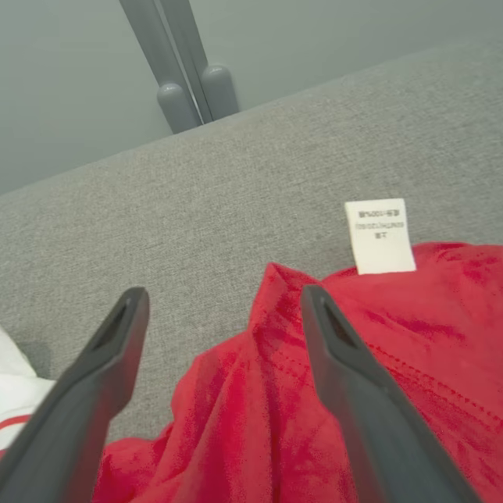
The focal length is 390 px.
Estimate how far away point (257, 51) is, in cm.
51.2
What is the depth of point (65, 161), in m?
0.606
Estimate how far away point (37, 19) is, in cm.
43.8
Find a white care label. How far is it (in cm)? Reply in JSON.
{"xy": [377, 215], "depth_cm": 16.1}
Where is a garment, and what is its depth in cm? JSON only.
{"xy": [238, 481], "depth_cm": 12.0}
